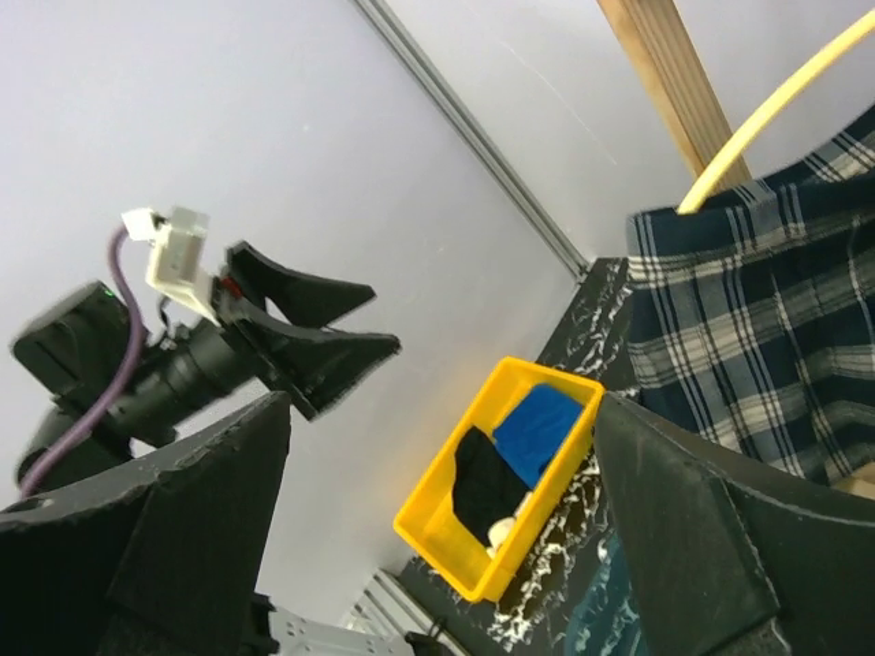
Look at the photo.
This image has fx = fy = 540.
the skirt near x=766, y=343 left/right of gripper	right
fingers to the skirt near x=766, y=343 forward along the gripper's axis	156 millimeters
